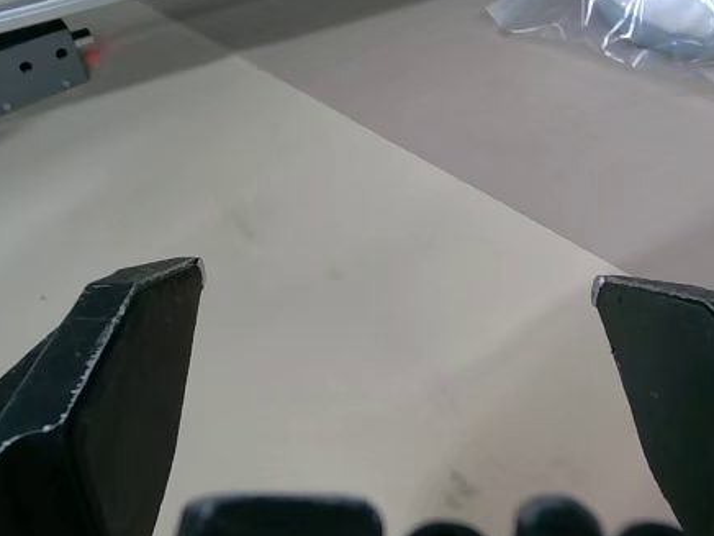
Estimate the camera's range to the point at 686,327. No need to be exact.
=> 0.08 m.
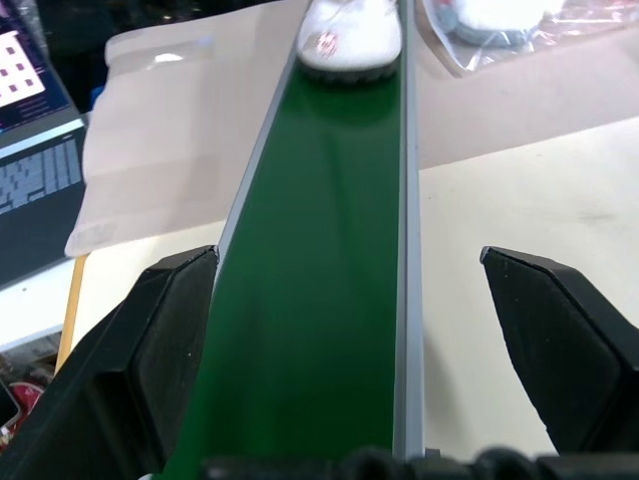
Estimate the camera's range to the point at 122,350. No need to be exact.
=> 0.06 m.
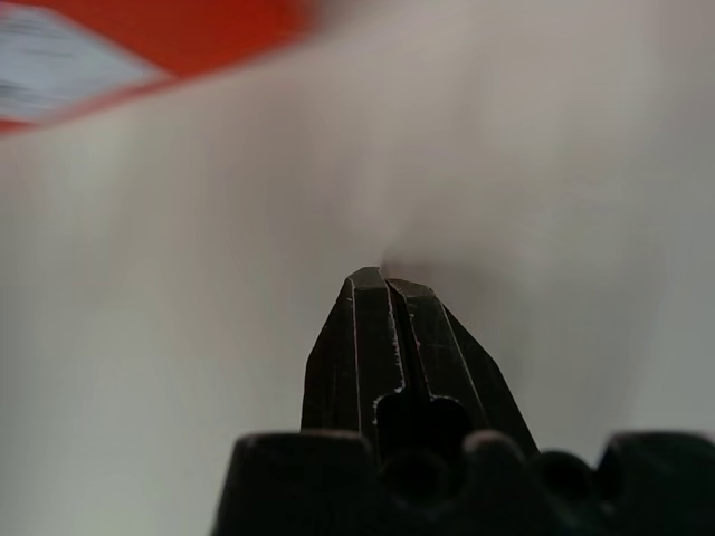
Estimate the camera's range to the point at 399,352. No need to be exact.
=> 0.07 m.
